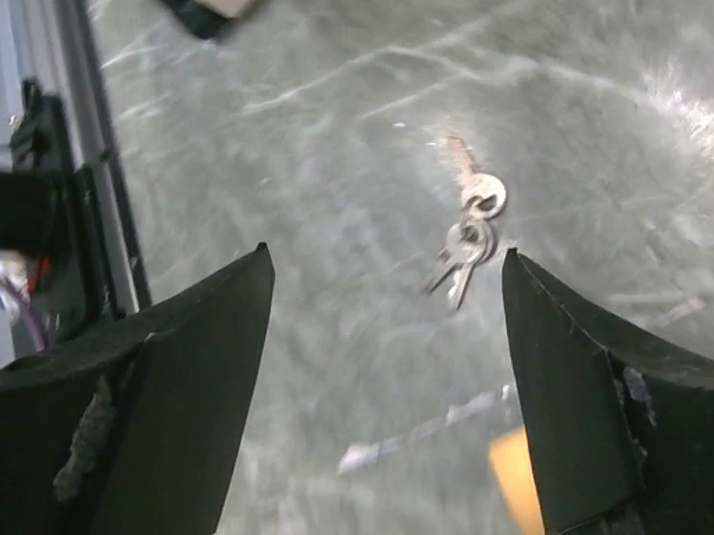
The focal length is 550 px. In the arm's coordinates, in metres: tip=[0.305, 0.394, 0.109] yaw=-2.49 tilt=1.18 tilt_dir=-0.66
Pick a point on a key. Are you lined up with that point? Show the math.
Key: at (482, 188)
Spot straight below the gripper: (503, 285)
Gap right in the image ≈ -0.007 m
Gap up in the image ≈ 0.040 m
Image right, in the arm's axes = (cos(yaw), sin(yaw)) = (cos(-2.49), sin(-2.49)) = (-0.795, -0.606)
Image up, in the arm's axes = (-sin(yaw), cos(yaw)) = (0.606, -0.795)
Move = gap right × image right + gap up × image up = -0.007 × (-0.795, -0.606) + 0.040 × (0.606, -0.795) = (0.030, -0.028) m
Target = tip + move = (0.305, 0.394) + (0.030, -0.028) = (0.335, 0.366) m
Distance to move = √(0.030² + (-0.028)²) = 0.041 m
Lined up (within 0.02 m)? 0.041 ≥ 0.02, so no
